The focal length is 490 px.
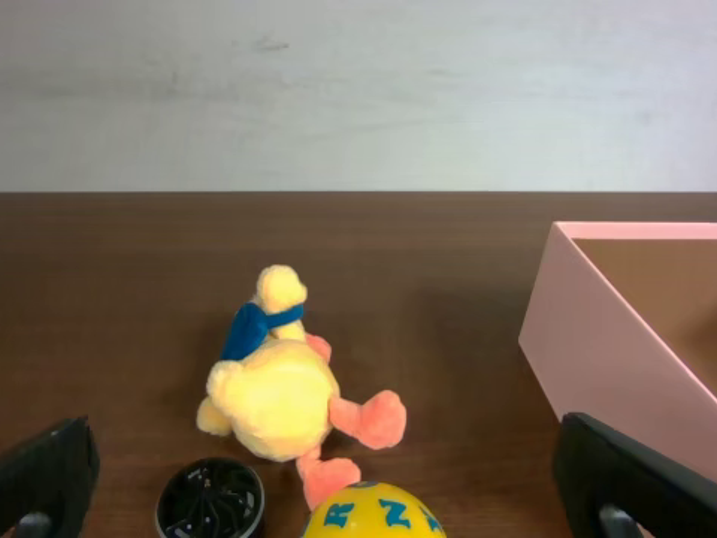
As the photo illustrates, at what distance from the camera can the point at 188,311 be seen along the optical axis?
0.395 metres

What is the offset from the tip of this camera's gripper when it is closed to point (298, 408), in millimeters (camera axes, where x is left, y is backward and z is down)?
(26, -163, 41)

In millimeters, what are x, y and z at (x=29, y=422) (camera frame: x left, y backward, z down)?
(207, -290, 96)

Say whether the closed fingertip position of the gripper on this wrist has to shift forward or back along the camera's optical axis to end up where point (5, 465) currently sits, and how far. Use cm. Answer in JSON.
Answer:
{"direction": "back", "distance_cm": 2.7}

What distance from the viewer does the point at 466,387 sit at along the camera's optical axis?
0.337 m

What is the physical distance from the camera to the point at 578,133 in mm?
612

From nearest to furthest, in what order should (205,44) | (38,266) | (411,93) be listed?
(38,266) → (205,44) → (411,93)

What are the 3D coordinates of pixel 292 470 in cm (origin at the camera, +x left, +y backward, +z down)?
(3.8, -27.4, 11.5)

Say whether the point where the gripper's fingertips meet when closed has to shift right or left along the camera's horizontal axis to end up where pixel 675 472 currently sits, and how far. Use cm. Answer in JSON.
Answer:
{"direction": "right", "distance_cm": 5.1}

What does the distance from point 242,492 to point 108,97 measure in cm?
48.8

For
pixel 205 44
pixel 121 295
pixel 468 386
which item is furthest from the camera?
pixel 205 44

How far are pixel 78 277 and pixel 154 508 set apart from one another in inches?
10.33

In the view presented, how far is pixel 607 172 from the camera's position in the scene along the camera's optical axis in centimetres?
64.5

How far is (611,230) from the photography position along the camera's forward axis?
0.335 metres

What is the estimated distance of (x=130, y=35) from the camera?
0.506 m

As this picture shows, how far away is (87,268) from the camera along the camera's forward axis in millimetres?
444

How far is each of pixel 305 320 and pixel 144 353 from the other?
0.409 ft

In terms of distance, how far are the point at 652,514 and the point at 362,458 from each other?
23.0 centimetres

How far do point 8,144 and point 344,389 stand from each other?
1.715ft

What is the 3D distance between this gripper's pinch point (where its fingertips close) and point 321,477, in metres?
0.177

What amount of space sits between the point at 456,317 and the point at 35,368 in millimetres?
321

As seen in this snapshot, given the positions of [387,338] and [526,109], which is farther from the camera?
[526,109]

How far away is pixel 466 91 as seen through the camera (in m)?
0.573

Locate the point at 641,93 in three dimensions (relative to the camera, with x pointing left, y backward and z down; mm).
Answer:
(-335, -592, -208)

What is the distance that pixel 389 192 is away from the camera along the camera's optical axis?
625 millimetres

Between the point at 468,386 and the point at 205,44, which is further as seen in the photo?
the point at 205,44

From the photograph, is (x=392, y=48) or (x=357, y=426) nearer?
(x=357, y=426)
